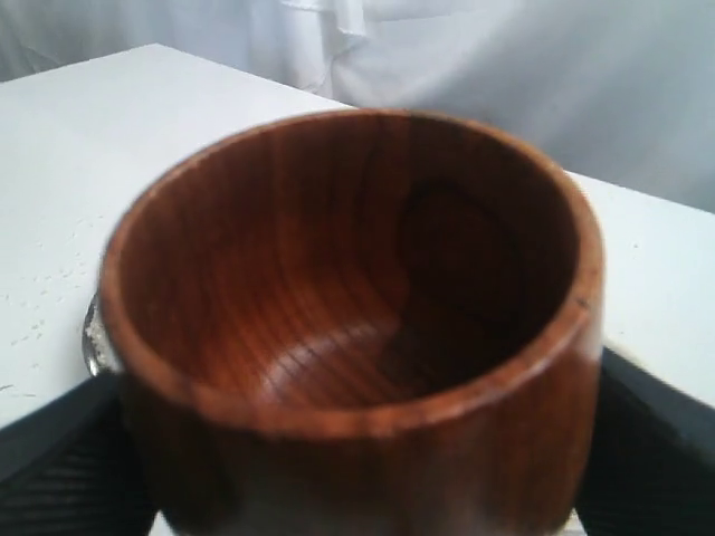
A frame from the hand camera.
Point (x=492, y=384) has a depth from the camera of 61 mm.
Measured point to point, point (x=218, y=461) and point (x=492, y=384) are 32 mm apart.
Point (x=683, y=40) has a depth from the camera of 660 mm.
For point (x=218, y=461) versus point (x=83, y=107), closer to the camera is point (x=218, y=461).
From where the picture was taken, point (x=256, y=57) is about 1072 mm away.
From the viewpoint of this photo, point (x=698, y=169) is 697 mm away.
